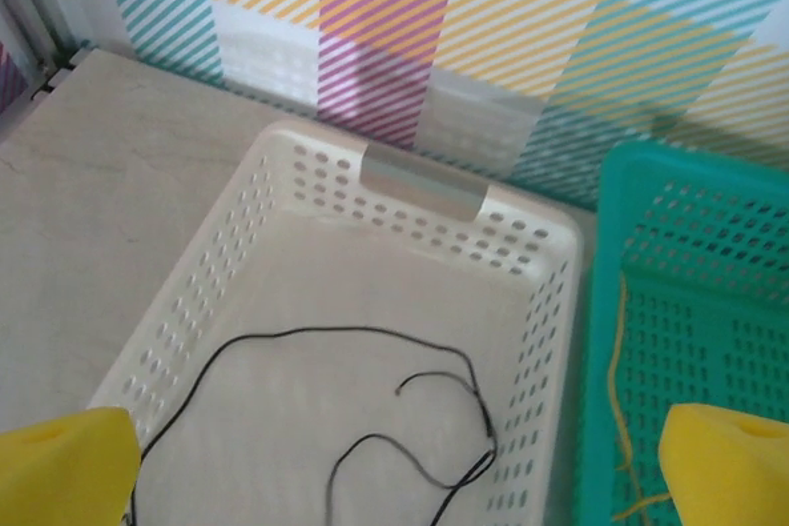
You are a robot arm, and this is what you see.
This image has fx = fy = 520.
The white basket at [422, 183] lies roughly 24.3 cm from the fingertips.
